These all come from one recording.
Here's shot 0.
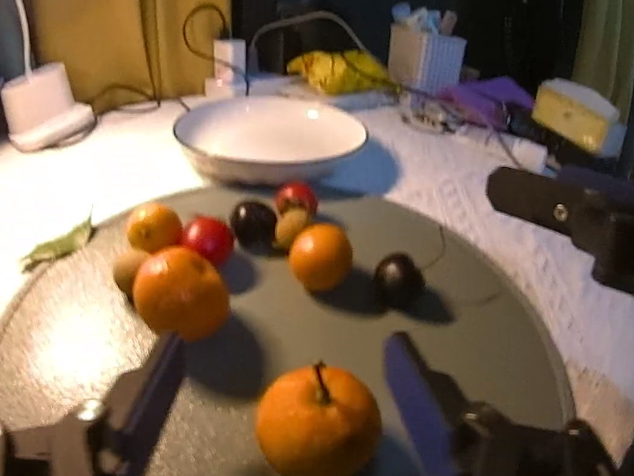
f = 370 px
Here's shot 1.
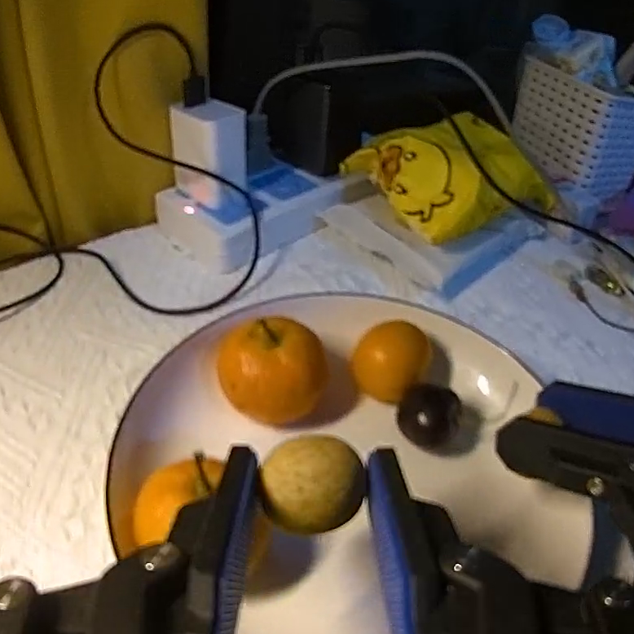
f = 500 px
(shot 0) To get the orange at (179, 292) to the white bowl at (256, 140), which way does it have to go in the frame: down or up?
Up
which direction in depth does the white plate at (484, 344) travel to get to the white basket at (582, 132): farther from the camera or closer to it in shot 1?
Farther
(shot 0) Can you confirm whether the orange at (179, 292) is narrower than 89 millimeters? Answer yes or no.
Yes
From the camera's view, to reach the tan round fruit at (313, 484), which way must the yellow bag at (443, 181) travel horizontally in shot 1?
Left
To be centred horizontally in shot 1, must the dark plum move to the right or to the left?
Left
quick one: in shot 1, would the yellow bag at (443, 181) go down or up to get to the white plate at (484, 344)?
Down
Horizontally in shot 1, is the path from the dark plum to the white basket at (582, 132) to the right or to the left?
Right
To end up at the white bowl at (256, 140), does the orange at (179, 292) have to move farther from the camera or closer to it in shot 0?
Farther
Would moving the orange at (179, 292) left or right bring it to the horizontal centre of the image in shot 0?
Right
